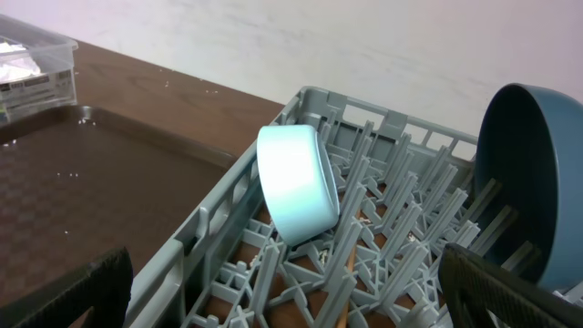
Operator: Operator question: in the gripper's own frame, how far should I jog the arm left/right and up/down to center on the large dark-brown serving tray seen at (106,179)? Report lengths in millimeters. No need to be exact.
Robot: 212 mm to the left; 87 mm down
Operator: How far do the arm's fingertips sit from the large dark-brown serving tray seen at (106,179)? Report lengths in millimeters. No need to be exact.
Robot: about 323 mm
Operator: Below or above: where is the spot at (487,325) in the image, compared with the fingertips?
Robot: below
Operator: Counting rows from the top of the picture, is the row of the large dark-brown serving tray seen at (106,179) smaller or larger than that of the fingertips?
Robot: smaller
